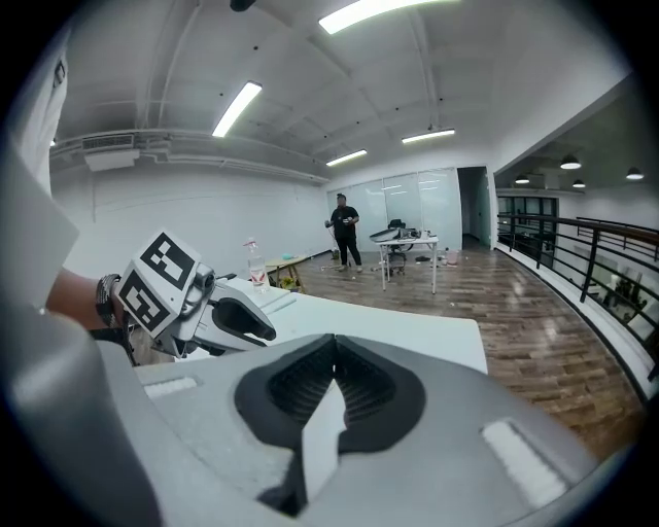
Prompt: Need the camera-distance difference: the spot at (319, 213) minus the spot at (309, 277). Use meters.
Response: I'd say 2.1 m.

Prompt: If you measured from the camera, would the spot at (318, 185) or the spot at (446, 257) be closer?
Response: The spot at (446, 257) is nearer.

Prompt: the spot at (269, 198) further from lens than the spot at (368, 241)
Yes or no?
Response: no

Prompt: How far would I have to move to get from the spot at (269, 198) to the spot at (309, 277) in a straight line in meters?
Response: Straight line: 2.5 m.

